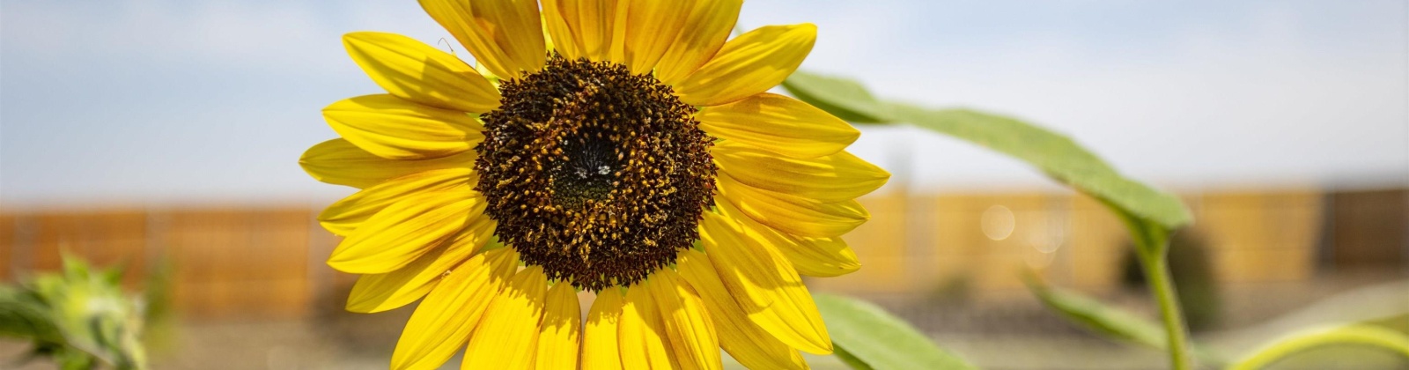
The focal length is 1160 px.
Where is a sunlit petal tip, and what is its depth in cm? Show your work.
Pixel: (366, 164)
Opposite edges: (299, 164), (472, 163)
Apparent span = sqrt((472 - 299)**2 + (164 - 163)**2) = 173 px
Real span ~ 4.1 cm
Depth = focal length * real span / apparent span = 1160 * 4.1 / 173 = 27.5 cm
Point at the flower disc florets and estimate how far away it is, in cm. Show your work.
Pixel: (593, 173)
Opposite edges: (486, 114), (697, 234)
Apparent span = sqrt((697 - 486)**2 + (234 - 114)**2) = 243 px
Real span ~ 6.3 cm
Depth = focal length * real span / apparent span = 1160 * 6.3 / 243 = 30.1 cm
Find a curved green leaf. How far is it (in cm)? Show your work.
Pixel: (1002, 142)
Opposite edges: (791, 77), (1188, 212)
Apparent span = sqrt((1188 - 791)**2 + (212 - 77)**2) = 419 px
Real span ~ 13.0 cm
Depth = focal length * real span / apparent span = 1160 * 13.0 / 419 = 36.0 cm
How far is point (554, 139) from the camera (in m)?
0.298
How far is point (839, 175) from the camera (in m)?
0.273
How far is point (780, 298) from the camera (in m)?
0.282
